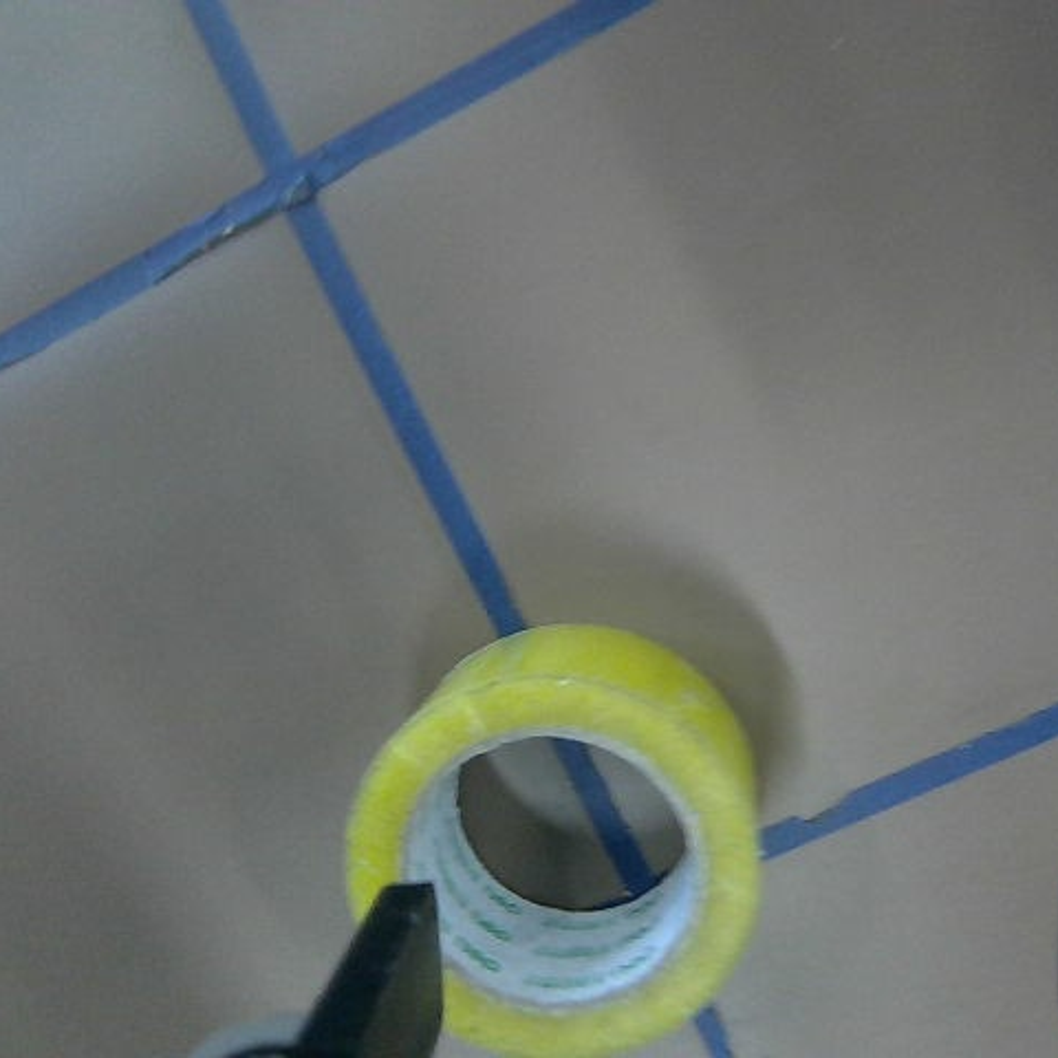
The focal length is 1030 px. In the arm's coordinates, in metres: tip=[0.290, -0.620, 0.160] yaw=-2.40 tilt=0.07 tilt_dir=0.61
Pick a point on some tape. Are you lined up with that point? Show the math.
Tape: pixel (543, 981)
Spot straight below the gripper: (741, 668)
Gap right in the picture ≈ -0.058 m
Gap up in the picture ≈ -0.081 m
Picture right, in the arm's axes = (cos(yaw), sin(yaw)) = (cos(-2.40), sin(-2.40)) = (-0.737, -0.675)
Picture up, in the arm's axes = (-sin(yaw), cos(yaw)) = (0.675, -0.737)
Move = gap right × picture right + gap up × picture up = -0.058 × (-0.737, -0.675) + (-0.081) × (0.675, -0.737) = (-0.012, 0.099) m
Target = tip + move = (0.290, -0.620) + (-0.012, 0.099) = (0.278, -0.521) m
Length of the move = √((-0.012)² + 0.099²) = 0.100 m
Lined up (within 0.02 m)? 0.100 ≥ 0.02, so no
